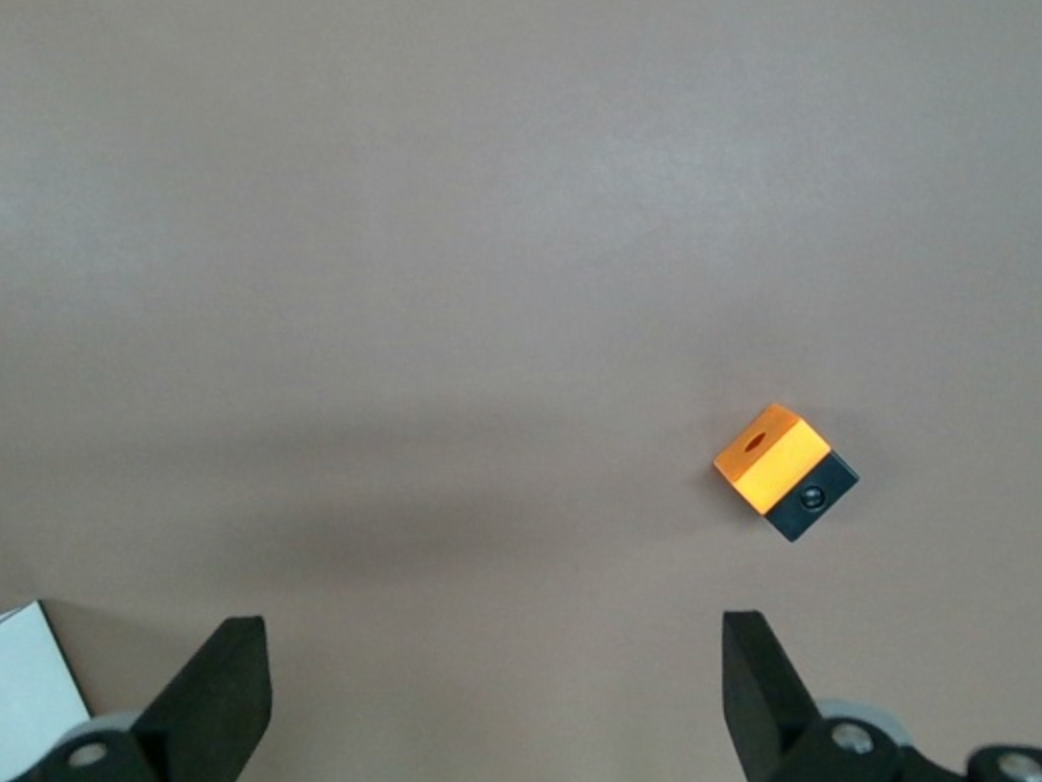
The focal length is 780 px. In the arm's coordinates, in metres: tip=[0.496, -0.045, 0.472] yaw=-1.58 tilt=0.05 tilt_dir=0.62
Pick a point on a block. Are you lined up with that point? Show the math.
Block: at (779, 461)
Going straight down, the gripper lands at: (545, 371)
Offset right in the image ≈ 0.173 m
Offset up in the image ≈ -0.061 m
Image right, in the arm's axes = (cos(yaw), sin(yaw)) = (cos(-1.58), sin(-1.58)) = (-0.009, -1.000)
Image up, in the arm's axes = (-sin(yaw), cos(yaw)) = (1.000, -0.009)
Move = offset right · image right + offset up · image up = 0.173 · (-0.009, -1.000) + (-0.061) · (1.000, -0.009) = (-0.063, -0.172) m
New position = tip + move = (0.496, -0.045) + (-0.063, -0.172) = (0.433, -0.217) m
Distance to move = √((-0.063)² + (-0.172)²) = 0.183 m
Lined up (within 0.02 m)? 0.183 ≥ 0.02, so no
